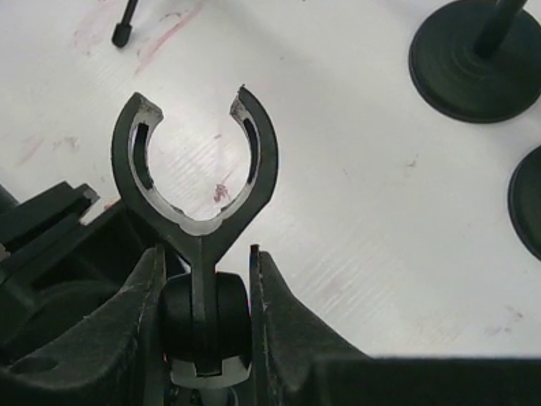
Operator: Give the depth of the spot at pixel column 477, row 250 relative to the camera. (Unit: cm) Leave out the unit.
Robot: 41.3
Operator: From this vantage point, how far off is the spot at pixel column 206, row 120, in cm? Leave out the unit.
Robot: 45.5
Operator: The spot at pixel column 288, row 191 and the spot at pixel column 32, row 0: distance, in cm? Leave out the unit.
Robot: 31.6
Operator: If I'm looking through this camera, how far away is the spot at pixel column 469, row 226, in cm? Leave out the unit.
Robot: 41.8
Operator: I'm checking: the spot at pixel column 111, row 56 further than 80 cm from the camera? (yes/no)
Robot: no
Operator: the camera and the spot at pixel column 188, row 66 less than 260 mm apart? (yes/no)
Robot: no
